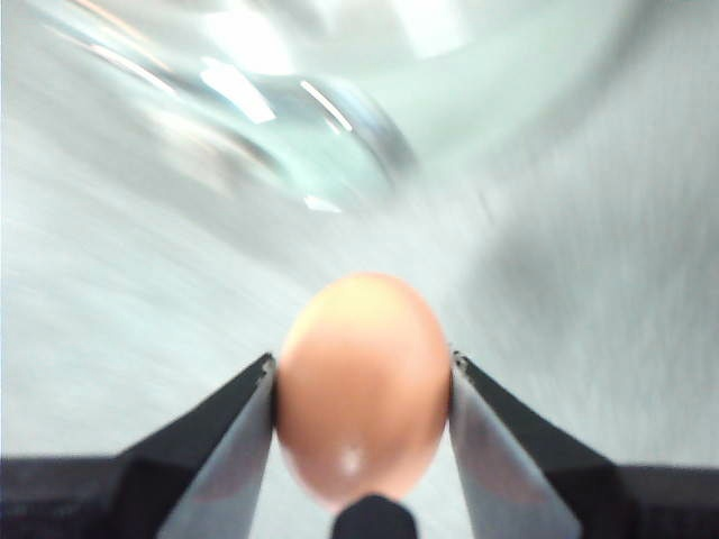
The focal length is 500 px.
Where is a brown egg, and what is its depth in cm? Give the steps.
Pixel: (363, 371)
Opposite edges: (276, 391), (448, 391)
Size in pixels = 448 − 276 = 172 px
Real size ≈ 4.0 cm
Depth = focal length × real size / size in pixels = 500 × 4.0 / 172 = 11.6 cm
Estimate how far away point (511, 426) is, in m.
0.09
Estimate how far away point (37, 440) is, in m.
0.27
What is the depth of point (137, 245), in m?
0.27
